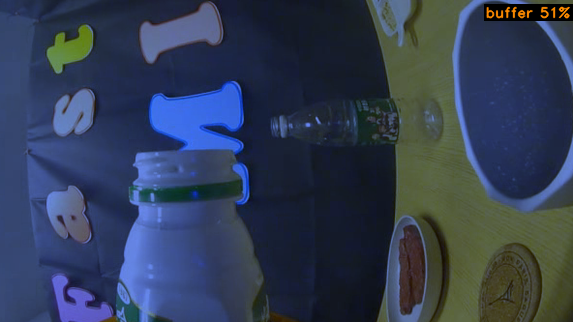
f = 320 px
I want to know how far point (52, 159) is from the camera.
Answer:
947 mm
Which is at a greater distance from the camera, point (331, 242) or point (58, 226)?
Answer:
Point (58, 226)
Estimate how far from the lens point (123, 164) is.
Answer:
887 mm
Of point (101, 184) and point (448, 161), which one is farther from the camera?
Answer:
Point (101, 184)
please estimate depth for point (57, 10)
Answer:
827 mm
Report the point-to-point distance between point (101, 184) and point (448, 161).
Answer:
973 mm
